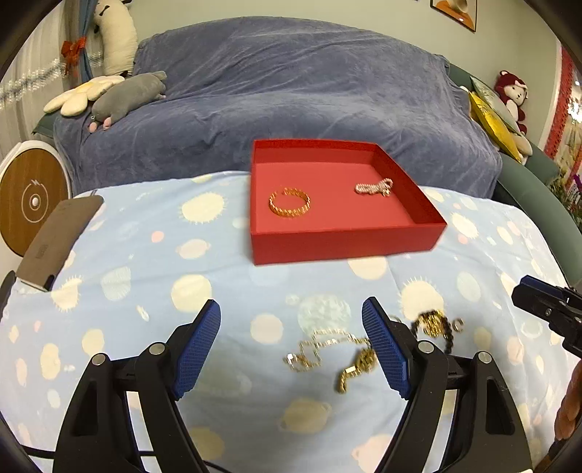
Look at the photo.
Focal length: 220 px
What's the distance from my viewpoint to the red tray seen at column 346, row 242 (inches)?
Depth: 9.2 inches.

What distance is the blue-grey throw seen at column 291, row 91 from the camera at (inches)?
Looks like 33.5 inches.

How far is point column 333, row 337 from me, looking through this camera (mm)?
It's roughly 194 millimeters from the lens.

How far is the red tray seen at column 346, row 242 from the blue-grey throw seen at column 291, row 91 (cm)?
Estimated: 92.8 centimeters.

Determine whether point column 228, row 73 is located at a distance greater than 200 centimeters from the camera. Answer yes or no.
no

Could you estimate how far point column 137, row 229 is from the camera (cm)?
About 26.8 centimeters from the camera.

